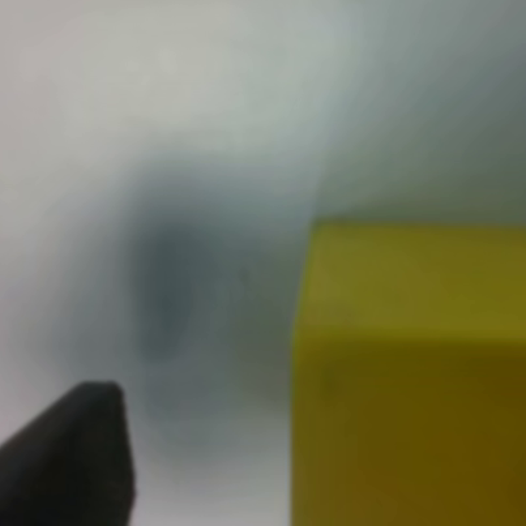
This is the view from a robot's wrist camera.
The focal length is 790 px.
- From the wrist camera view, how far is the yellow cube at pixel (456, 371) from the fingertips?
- Roughly 0.032 m
